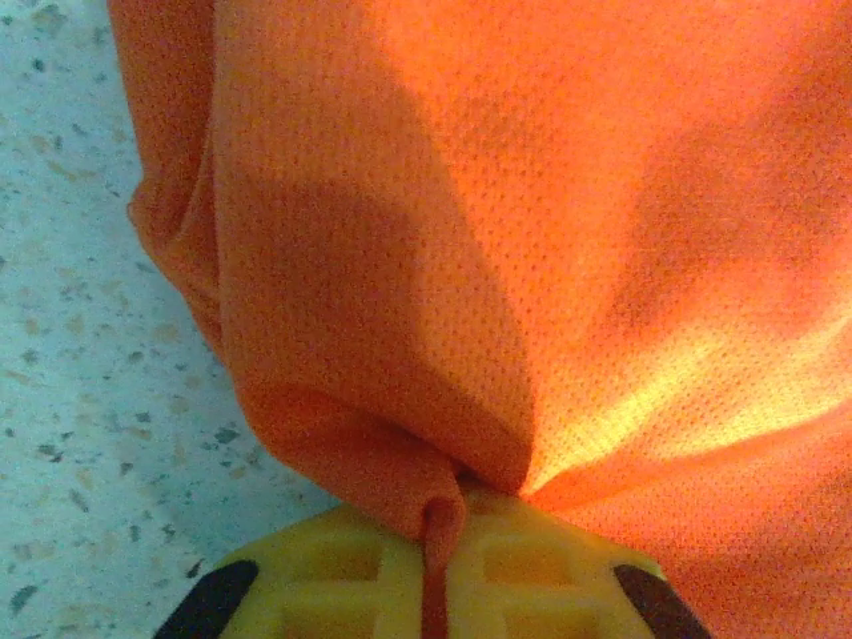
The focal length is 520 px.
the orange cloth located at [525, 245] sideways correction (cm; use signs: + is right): +1.3
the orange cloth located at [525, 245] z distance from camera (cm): 7.5
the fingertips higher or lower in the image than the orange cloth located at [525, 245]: lower
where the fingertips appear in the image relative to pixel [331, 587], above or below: above
